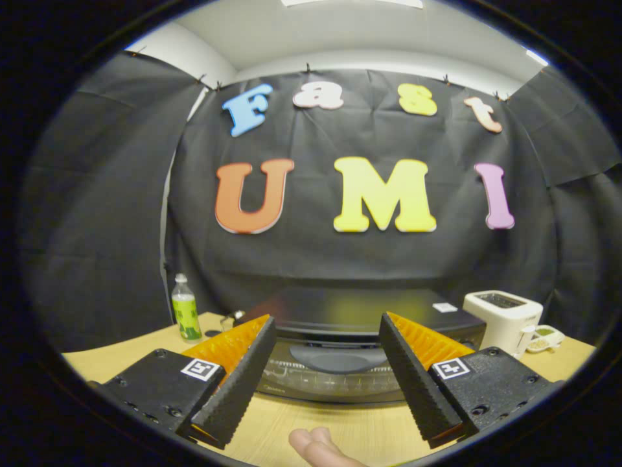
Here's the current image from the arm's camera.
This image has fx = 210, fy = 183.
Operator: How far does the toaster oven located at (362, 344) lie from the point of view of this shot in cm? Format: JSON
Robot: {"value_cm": 20.0}
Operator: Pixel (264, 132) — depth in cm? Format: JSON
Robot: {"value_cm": 83.5}
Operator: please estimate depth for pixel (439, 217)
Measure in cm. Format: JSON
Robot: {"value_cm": 62.9}
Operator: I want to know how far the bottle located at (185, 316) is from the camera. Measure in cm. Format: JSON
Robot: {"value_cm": 41.4}
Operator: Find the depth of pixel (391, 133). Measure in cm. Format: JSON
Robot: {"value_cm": 75.8}
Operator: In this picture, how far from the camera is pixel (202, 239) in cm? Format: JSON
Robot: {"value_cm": 73.8}
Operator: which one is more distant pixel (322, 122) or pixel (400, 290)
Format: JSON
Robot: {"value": "pixel (322, 122)"}
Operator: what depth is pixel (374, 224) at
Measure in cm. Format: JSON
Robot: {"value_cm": 66.7}
